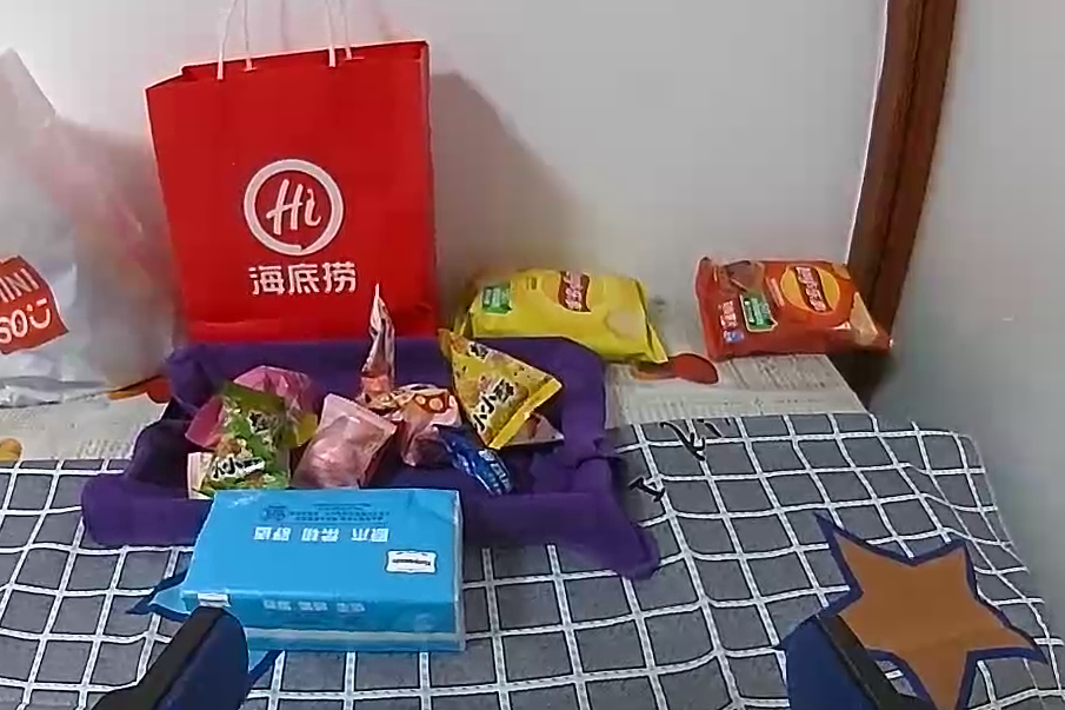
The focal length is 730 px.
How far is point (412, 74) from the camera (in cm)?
49.1
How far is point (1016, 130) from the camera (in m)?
0.482
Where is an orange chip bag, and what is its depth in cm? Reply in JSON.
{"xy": [754, 306], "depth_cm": 67.1}
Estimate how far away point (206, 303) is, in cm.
59.9
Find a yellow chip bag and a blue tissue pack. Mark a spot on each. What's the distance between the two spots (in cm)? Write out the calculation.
Yellow chip bag: at (598, 312), depth: about 65.4 cm
Blue tissue pack: at (311, 566), depth: about 37.6 cm
Offset across the image: about 25.5 cm
Depth offset = 65.4 - 37.6 = 27.8 cm
Straight-line distance = sqrt(offset across the image^2 + depth offset^2) = sqrt(25.5^2 + 27.8^2) = 37.7 cm
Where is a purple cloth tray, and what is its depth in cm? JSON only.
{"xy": [565, 503], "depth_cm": 45.2}
